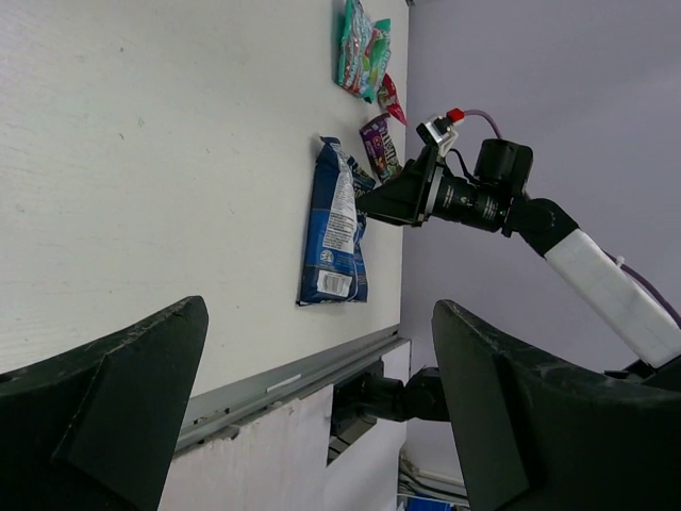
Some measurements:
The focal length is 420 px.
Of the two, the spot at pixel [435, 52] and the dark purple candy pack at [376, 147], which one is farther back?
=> the spot at pixel [435, 52]
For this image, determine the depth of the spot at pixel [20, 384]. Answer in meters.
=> 0.071 meters
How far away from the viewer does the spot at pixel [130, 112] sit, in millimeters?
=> 274 millimeters
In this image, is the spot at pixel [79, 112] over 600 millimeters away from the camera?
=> no
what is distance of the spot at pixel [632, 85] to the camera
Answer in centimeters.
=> 76.0 centimeters
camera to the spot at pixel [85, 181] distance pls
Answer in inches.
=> 9.8 inches
